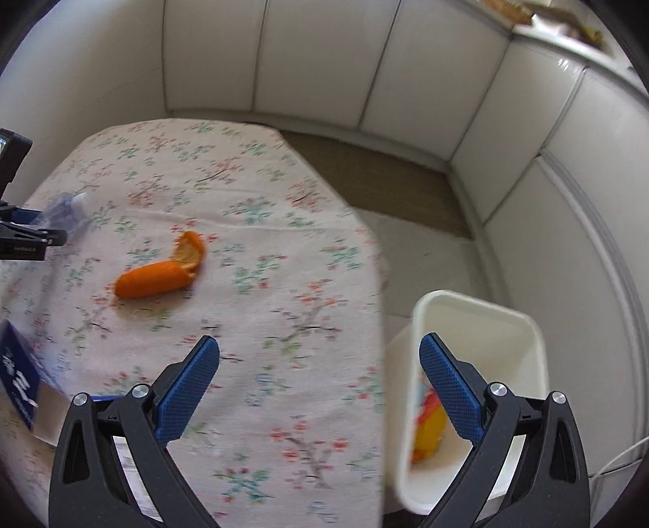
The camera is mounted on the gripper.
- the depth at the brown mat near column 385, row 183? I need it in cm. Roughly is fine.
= 79
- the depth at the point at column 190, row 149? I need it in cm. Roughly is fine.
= 29
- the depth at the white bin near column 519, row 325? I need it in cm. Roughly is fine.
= 25
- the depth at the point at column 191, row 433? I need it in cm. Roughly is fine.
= 13
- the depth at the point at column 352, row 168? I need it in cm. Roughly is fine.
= 80
